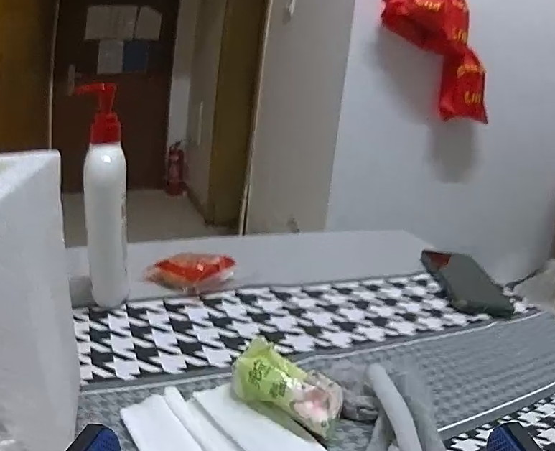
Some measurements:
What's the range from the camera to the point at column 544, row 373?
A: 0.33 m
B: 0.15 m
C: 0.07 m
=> A
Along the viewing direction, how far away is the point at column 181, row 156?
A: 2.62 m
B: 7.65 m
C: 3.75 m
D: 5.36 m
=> C
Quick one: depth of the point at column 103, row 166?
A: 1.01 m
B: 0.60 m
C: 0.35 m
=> C
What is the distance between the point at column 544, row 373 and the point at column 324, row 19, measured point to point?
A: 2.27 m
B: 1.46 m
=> B
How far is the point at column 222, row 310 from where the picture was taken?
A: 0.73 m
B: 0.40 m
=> B
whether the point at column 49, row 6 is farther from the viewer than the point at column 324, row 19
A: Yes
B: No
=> A
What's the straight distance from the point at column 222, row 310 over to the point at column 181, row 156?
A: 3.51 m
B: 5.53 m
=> A
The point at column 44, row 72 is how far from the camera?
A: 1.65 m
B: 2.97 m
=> B
